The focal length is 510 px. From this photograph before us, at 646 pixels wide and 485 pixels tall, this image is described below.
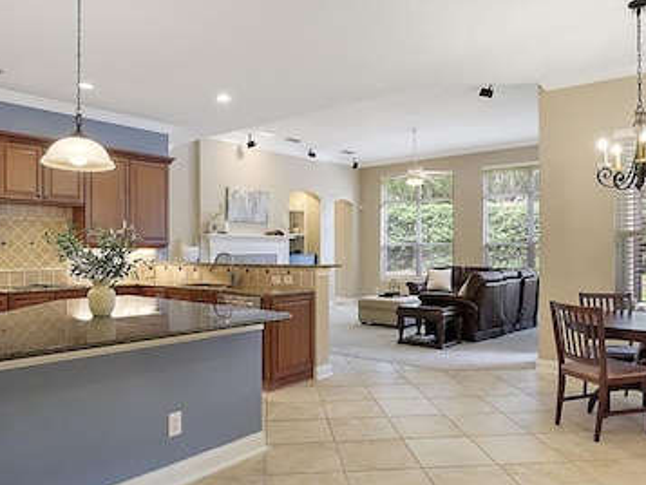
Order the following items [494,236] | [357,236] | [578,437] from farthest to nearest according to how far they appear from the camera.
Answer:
[357,236]
[494,236]
[578,437]

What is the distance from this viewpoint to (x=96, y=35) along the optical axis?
152 inches

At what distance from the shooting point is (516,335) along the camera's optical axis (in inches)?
298

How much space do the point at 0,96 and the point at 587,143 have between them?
575cm

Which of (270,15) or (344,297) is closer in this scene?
(270,15)

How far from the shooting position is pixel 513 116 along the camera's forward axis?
7.56 meters

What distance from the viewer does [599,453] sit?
3128 millimetres

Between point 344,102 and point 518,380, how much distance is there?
3.35 metres

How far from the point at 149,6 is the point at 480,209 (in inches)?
304

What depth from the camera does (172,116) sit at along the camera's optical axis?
6.19m

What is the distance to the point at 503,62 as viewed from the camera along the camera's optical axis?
4.56 meters

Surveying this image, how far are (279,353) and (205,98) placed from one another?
2799 millimetres

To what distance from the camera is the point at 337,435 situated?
3433 millimetres

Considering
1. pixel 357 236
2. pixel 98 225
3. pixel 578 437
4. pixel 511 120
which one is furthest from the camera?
pixel 357 236

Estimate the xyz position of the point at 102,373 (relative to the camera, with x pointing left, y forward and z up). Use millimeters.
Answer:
(1062, 2436, -635)

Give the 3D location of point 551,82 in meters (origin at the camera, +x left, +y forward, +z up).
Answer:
(-2.23, 5.13, 1.56)

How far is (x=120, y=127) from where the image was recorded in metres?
6.18

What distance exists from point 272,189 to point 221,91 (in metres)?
4.30

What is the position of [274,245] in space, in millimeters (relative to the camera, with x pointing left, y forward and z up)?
(865, 9109, -65)

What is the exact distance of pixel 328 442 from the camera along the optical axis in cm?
330

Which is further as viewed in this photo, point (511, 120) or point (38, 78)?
point (511, 120)

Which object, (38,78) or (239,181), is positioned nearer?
(38,78)

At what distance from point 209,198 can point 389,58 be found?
466 centimetres
